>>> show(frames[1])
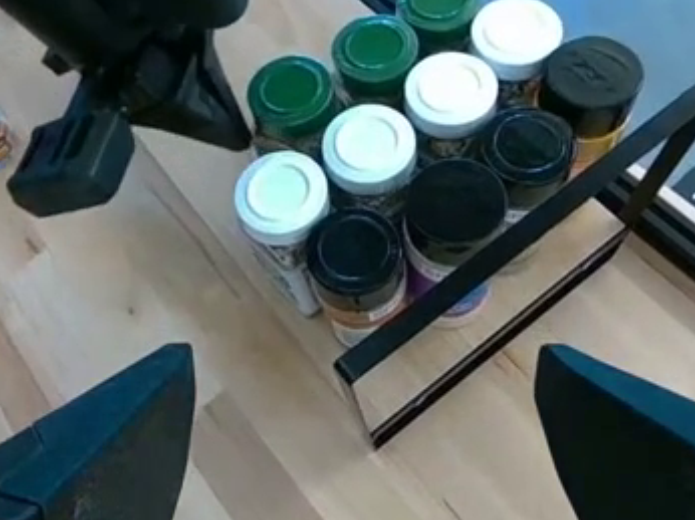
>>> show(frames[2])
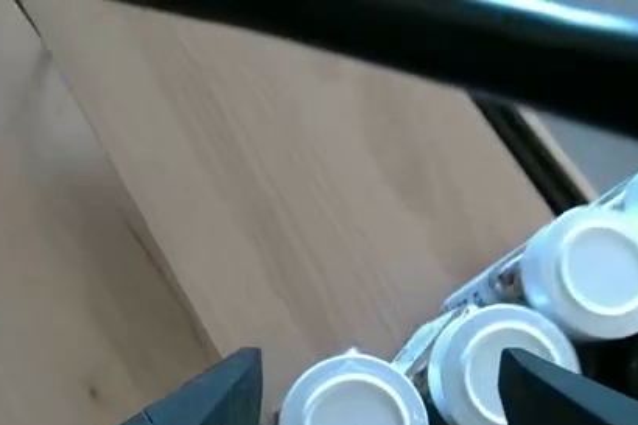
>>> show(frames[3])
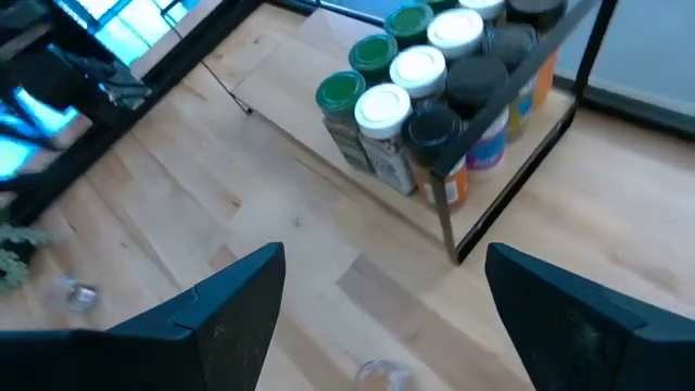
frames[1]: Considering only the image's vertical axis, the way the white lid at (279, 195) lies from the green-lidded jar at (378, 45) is down.
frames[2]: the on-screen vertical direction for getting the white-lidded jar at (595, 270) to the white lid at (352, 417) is down
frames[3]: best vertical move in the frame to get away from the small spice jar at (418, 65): down
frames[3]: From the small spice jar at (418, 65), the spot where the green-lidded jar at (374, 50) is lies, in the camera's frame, 3.3 centimetres to the left, 2.3 centimetres up and 2.6 centimetres forward.
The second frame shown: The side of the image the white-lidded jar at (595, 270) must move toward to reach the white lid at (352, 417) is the left.
